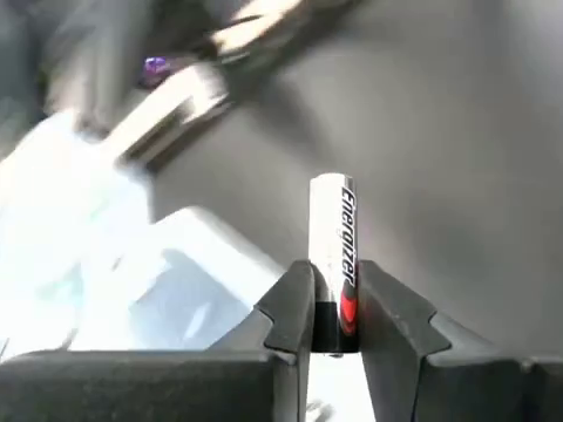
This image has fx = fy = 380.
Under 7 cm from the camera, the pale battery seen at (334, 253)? no
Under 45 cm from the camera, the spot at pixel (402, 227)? yes
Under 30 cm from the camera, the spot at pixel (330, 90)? no
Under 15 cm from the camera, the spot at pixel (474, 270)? no
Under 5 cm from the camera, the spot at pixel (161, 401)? yes
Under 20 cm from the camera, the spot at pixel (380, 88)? no
